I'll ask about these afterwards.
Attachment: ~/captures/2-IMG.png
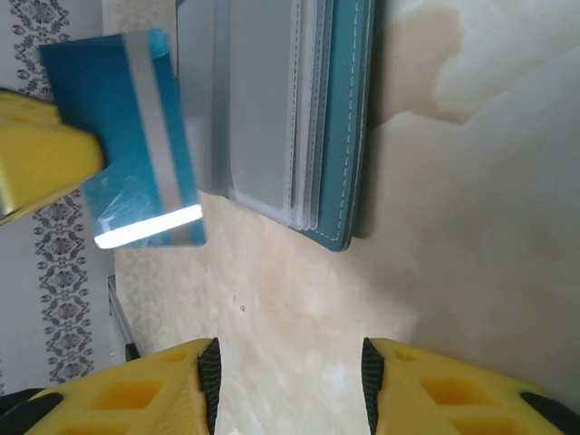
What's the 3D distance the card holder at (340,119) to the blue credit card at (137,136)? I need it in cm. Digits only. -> 8.8
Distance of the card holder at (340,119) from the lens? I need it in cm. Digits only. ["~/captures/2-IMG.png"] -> 9.6
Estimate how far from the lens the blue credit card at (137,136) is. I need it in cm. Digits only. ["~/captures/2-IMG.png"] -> 14.2
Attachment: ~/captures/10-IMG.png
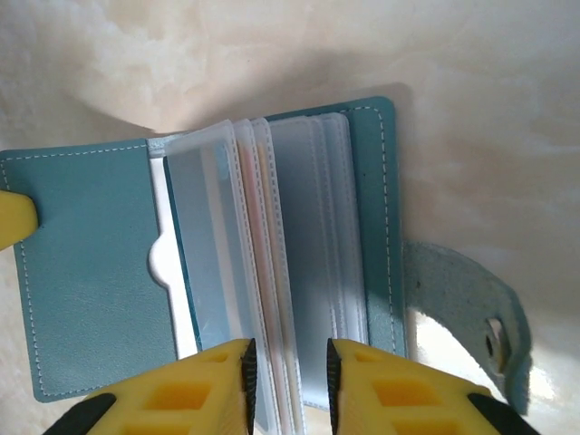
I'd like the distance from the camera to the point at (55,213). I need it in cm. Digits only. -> 14.4
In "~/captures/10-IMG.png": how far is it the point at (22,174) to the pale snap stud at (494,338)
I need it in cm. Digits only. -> 17.8
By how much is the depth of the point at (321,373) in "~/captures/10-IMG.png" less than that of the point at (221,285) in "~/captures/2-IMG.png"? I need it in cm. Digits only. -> 8.3
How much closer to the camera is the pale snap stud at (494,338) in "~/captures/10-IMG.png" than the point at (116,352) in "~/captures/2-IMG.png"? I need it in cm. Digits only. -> 50.4
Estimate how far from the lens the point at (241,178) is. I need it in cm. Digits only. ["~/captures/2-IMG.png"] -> 14.0
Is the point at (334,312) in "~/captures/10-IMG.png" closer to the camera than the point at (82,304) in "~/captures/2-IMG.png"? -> yep
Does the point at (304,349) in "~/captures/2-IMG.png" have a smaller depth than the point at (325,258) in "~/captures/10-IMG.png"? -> nope
